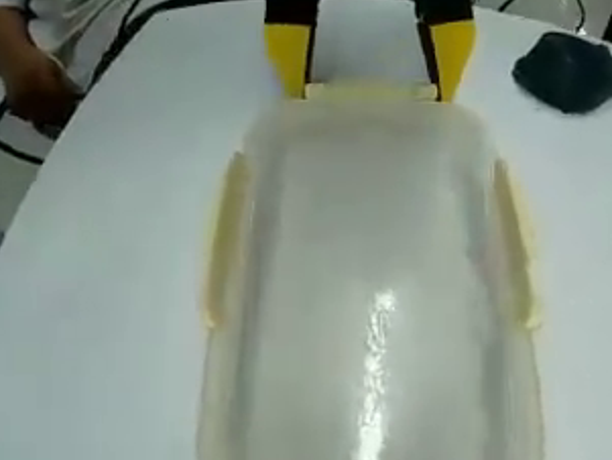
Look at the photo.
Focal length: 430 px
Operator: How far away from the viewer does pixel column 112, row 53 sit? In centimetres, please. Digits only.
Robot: 55.3
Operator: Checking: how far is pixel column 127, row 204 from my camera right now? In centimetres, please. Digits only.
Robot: 22.5
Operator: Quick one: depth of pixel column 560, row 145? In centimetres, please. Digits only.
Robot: 22.0
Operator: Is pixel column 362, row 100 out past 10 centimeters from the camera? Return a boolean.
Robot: true
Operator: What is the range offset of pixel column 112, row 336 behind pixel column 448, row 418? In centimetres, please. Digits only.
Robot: 4.5
